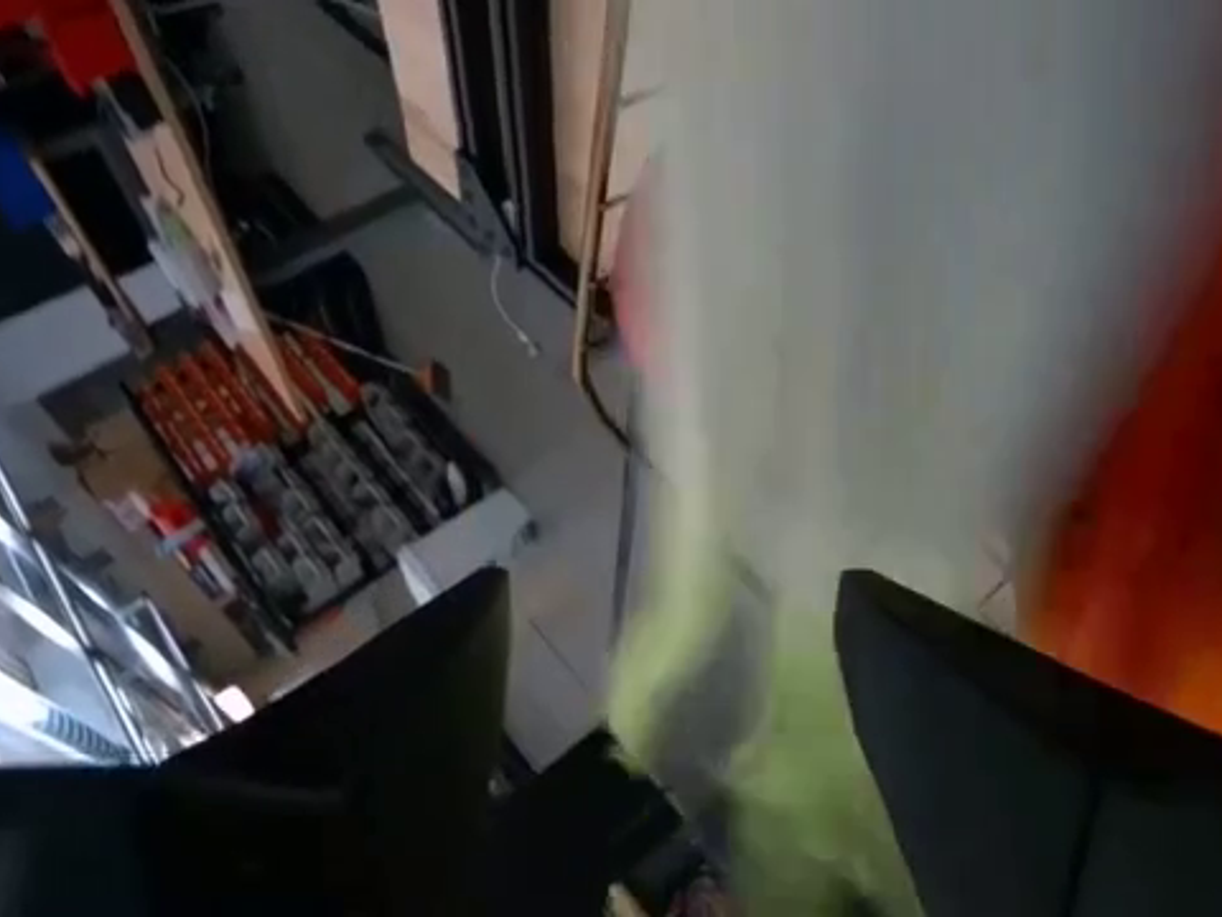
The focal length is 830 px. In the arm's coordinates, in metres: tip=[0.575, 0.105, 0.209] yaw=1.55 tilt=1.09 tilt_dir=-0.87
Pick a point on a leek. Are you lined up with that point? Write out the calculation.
Leek: pixel (864, 383)
Spot straight below the gripper: (1074, 351)
Error right in the picture ≈ -0.024 m
Error up in the picture ≈ -0.017 m
Picture right, in the arm's axes = (cos(yaw), sin(yaw)) = (cos(1.55), sin(1.55)) = (0.021, 1.000)
Picture up, in the arm's axes = (-sin(yaw), cos(yaw)) = (-1.000, 0.021)
Move = error right * picture right + error up * picture up = -0.024 * (0.021, 1.000) + (-0.017) * (-1.000, 0.021) = (0.016, -0.024) m
Target = tip + move = (0.575, 0.105) + (0.016, -0.024) = (0.591, 0.081) m
Distance to move = sqrt(0.016^2 + (-0.024)^2) = 0.029 m
Lined up (within 0.02 m)? 0.029 >= 0.02, so no
